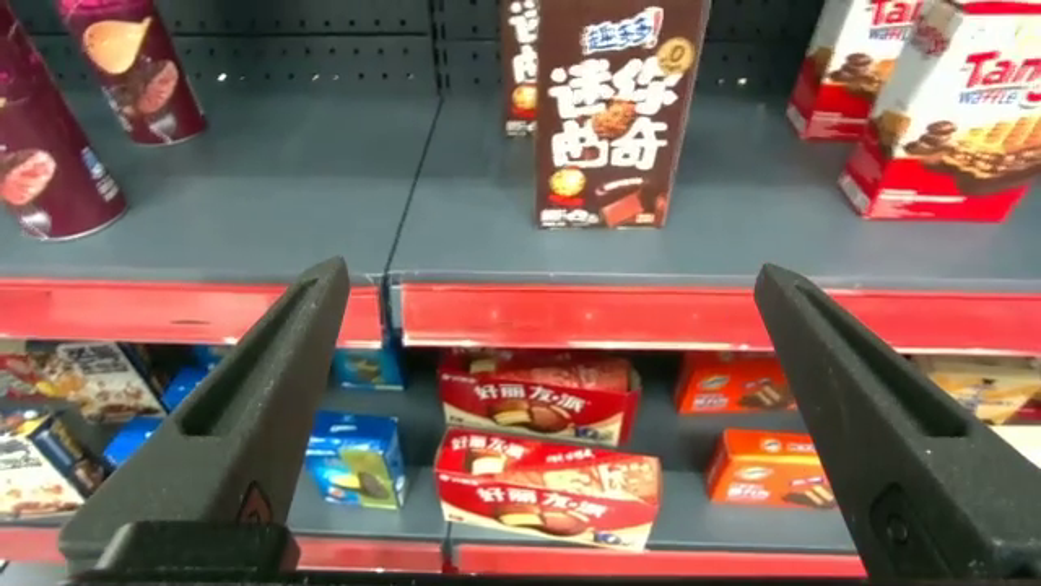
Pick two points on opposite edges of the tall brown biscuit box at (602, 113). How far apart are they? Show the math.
Physical size ~ 9.0 cm
Endpoints: (537, 113), (685, 113)
Size in pixels = 685 - 537 = 148 px
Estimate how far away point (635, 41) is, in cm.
28.9
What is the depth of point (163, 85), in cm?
44.2
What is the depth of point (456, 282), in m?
0.339
